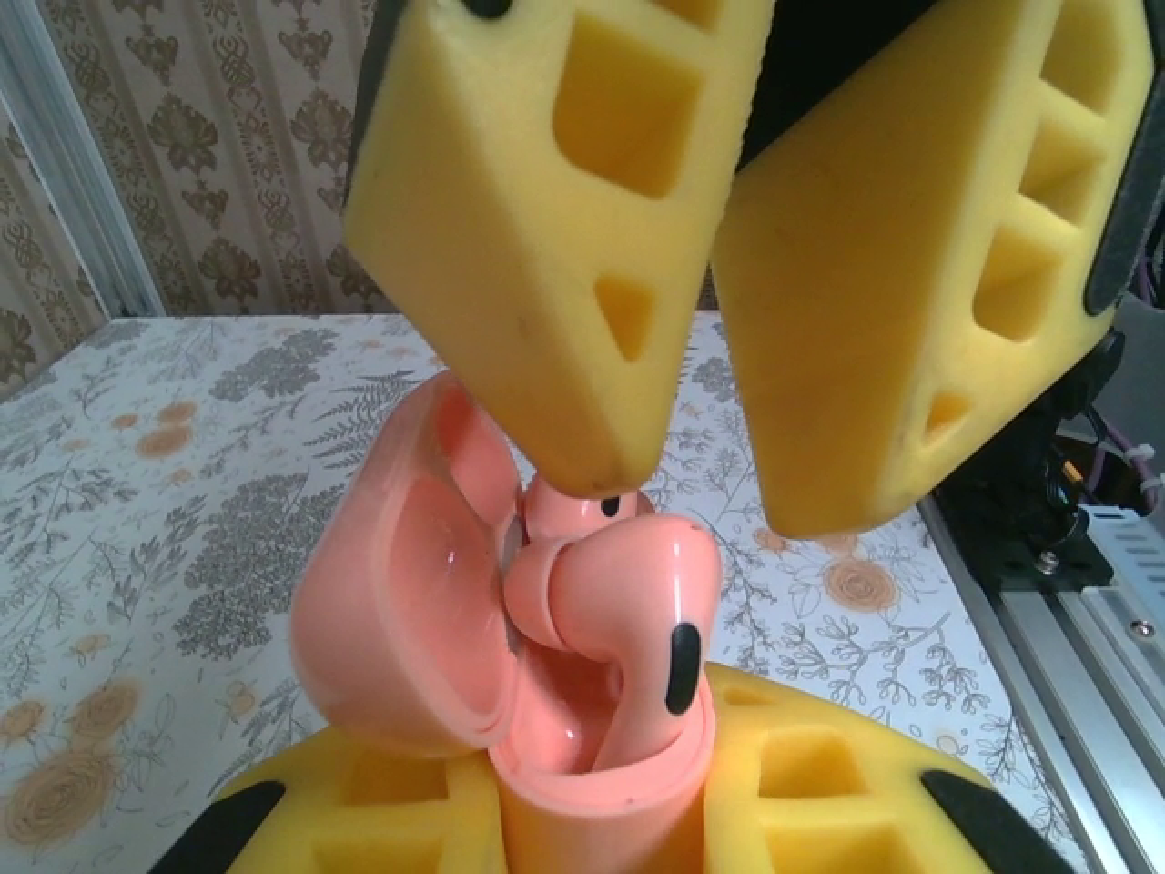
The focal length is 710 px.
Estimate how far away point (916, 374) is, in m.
0.066
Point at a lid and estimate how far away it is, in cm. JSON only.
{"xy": [406, 663], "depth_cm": 5.3}
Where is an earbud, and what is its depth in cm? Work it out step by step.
Location: (625, 596)
Endpoints: (600, 529), (652, 754)
Size in the image = sqrt((652 - 600)**2 + (754 - 529)**2) = 231 px
Physical size ~ 2.1 cm
Distance = focal length * physical size / size in the image = 710 * 2.1 / 231 = 6.5 cm
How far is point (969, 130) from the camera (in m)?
0.066
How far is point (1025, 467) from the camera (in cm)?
42.9
